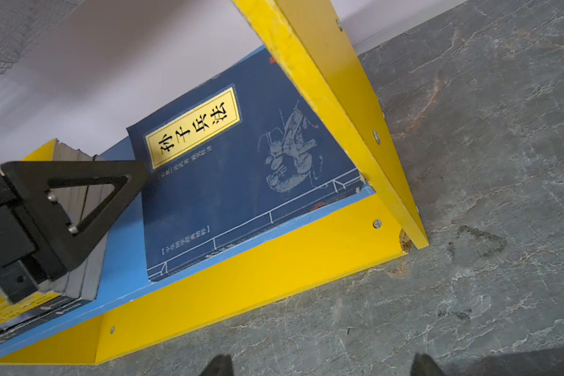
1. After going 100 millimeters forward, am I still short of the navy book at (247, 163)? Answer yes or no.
Yes
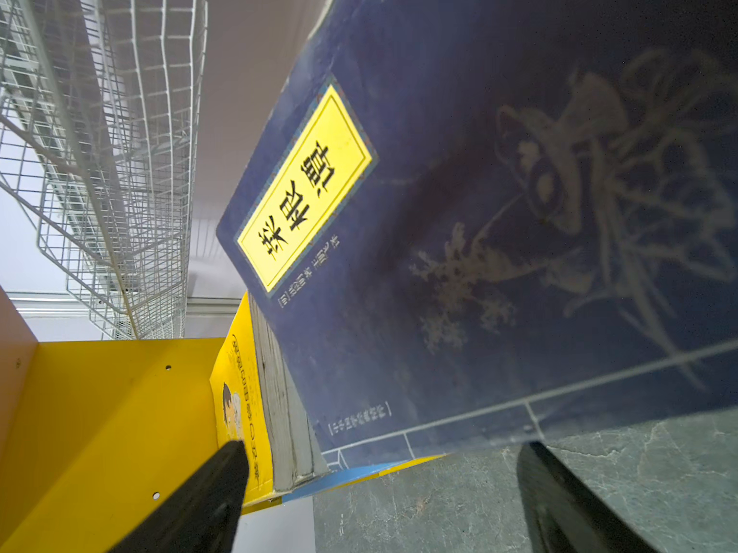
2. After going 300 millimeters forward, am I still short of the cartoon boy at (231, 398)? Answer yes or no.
No
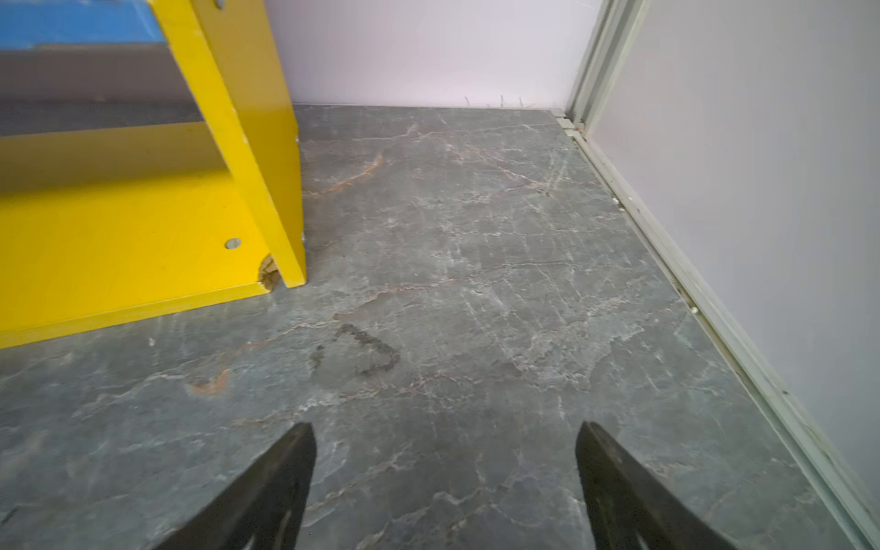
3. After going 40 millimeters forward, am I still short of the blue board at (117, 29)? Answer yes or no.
Yes
